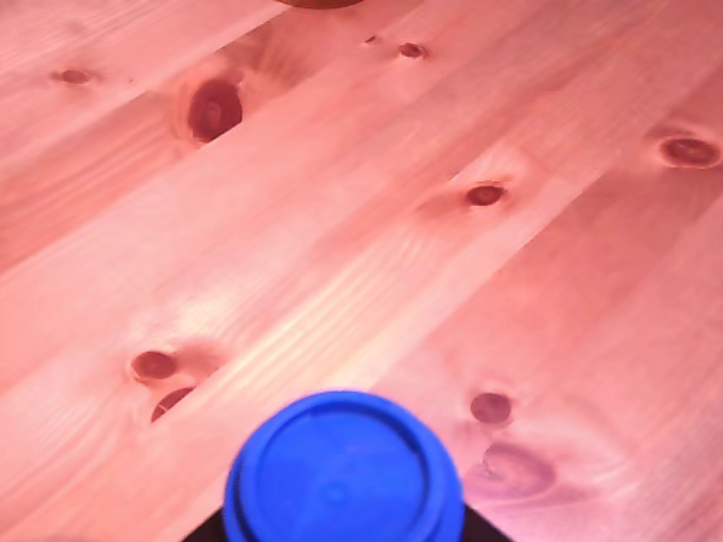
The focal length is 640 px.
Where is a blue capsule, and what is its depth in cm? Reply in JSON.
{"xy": [343, 508], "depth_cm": 8.3}
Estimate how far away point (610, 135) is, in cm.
30.8
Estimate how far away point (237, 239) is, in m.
0.273
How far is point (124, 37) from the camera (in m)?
0.332
